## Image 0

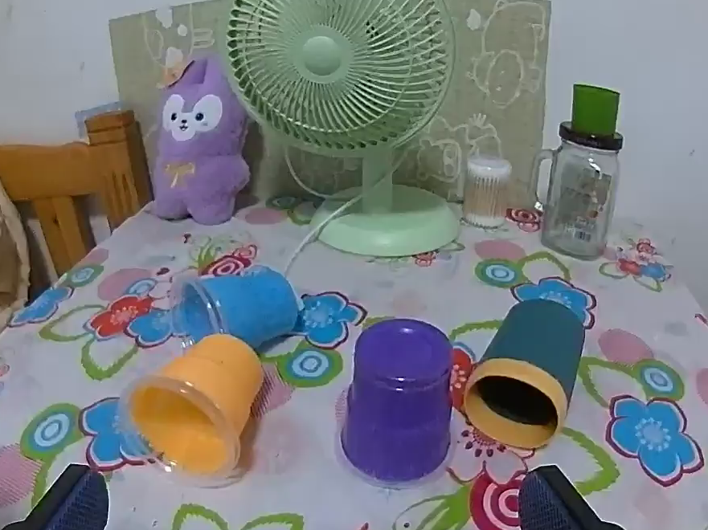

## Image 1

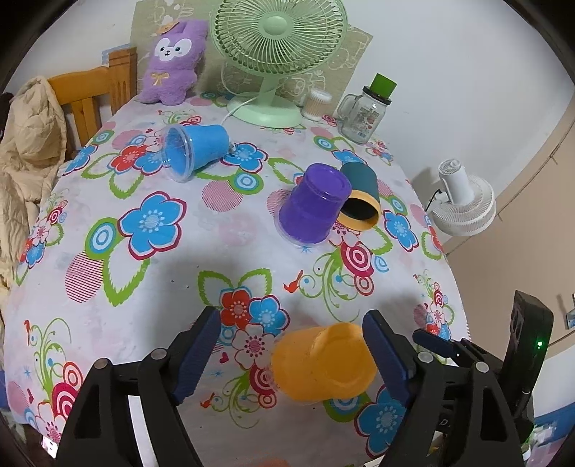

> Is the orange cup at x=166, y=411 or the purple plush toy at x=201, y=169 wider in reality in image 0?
The purple plush toy
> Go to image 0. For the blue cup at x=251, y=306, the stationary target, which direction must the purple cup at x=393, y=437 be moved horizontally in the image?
Left
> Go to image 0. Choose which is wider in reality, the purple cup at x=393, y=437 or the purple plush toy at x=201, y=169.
The purple plush toy
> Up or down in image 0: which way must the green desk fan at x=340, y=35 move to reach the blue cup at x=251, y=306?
Down
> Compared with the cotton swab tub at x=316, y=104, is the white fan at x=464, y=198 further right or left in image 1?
Right
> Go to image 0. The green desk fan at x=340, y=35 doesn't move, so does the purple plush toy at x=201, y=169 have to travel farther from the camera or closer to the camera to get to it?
Closer
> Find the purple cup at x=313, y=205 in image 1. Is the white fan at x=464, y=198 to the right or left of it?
Right
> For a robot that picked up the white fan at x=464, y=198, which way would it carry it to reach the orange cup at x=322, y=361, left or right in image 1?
Left
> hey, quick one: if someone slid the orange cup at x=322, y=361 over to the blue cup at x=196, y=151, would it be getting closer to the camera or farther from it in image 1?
Farther
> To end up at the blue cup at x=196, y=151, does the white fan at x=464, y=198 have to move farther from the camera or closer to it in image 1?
Closer
